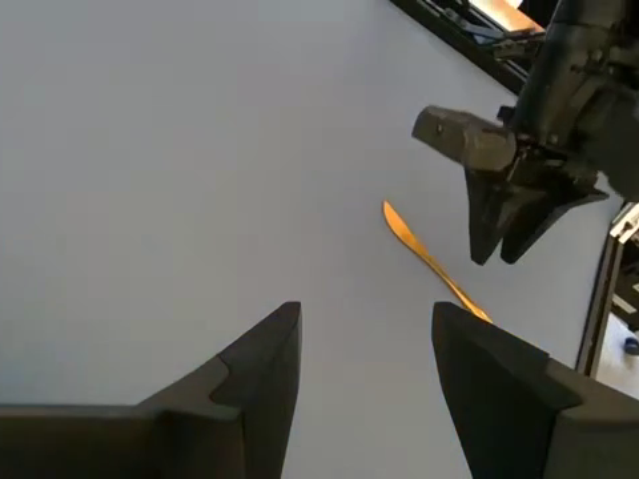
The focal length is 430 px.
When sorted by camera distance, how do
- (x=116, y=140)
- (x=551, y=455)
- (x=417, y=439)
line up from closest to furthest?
(x=551, y=455) → (x=417, y=439) → (x=116, y=140)

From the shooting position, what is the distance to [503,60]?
50.8cm

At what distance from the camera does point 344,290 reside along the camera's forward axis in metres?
0.33

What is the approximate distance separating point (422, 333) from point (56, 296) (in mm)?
258

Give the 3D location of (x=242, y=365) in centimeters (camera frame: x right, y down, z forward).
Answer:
(-1.2, 2.1, 7.0)

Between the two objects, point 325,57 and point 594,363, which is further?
point 325,57

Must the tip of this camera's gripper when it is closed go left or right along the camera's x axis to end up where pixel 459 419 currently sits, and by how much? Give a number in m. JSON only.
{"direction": "right", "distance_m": 0.018}

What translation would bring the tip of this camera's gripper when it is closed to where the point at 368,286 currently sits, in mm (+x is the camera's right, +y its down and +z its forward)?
(27, 17, 231)

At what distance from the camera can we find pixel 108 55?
359 mm

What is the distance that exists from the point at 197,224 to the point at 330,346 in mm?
132

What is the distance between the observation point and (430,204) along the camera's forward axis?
396 mm

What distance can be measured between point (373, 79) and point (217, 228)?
0.24 metres

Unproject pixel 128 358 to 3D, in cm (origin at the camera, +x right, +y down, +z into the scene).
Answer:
(-11.8, 7.4, 26.7)

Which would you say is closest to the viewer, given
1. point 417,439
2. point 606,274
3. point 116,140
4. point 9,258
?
point 9,258

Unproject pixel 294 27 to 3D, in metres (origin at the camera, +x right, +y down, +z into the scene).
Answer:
(-0.025, -0.218, 0.443)

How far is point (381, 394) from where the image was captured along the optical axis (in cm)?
30.6

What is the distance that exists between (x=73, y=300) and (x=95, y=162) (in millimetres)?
103

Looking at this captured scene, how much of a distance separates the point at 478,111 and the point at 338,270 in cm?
27.1

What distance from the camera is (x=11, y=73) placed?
1.065ft

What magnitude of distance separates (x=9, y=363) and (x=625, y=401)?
0.964 ft

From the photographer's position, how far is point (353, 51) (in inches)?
17.93

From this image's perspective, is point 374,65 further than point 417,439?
Yes

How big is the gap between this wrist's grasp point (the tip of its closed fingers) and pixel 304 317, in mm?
208

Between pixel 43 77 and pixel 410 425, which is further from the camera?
pixel 43 77

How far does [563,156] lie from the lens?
25.3 cm

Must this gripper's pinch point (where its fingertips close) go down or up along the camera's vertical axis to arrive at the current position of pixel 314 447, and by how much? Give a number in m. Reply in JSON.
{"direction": "down", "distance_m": 0.115}

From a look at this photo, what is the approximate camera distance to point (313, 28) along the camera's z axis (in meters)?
0.45
